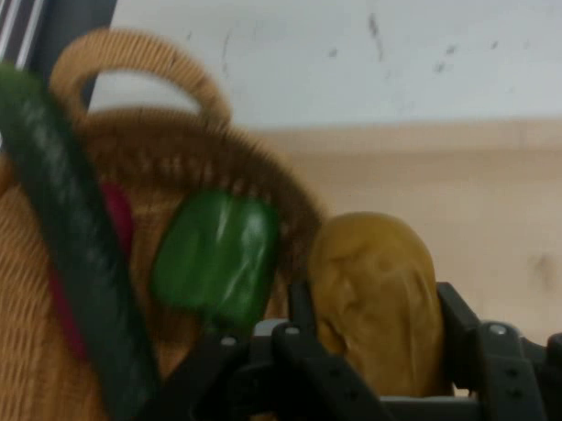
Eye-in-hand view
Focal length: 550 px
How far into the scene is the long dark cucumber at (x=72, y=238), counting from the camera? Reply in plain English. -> About 11.5 in.
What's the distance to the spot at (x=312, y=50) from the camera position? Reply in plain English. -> Roughly 16.5 in from the viewpoint.
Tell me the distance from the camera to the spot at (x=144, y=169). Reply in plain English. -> Maybe 14.9 in.
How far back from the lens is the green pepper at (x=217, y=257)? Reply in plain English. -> 12.0 in.
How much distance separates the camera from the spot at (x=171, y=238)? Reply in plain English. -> 12.4 in or so.
